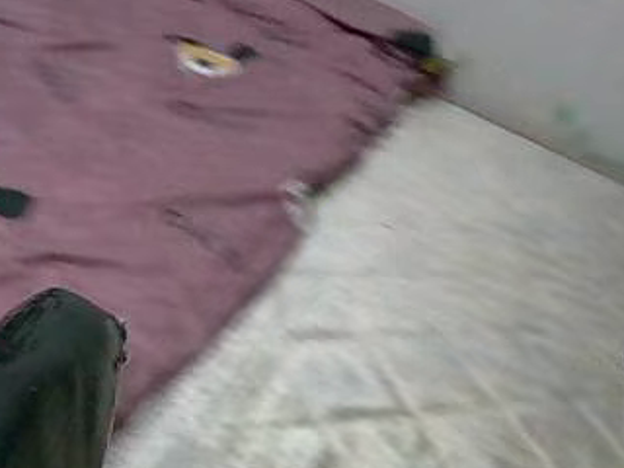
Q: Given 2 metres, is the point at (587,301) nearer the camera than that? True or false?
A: True
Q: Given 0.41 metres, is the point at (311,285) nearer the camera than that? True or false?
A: False
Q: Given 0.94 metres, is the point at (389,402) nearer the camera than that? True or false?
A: True
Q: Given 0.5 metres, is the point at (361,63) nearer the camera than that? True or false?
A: False
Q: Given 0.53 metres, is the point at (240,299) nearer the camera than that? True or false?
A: False
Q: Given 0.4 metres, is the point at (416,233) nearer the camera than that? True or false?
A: False
